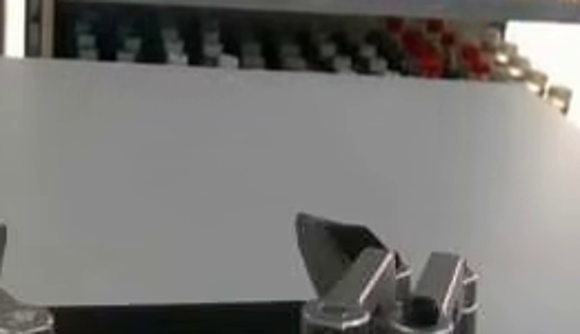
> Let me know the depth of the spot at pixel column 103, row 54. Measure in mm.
1228 millimetres or so.
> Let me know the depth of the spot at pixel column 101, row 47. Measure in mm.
1250 millimetres or so.
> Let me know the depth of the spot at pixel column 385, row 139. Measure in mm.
551 millimetres or so.
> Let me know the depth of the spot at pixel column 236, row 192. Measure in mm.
452 millimetres or so.
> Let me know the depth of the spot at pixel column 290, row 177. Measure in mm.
479 millimetres or so.
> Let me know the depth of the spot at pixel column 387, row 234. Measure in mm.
440 millimetres or so.
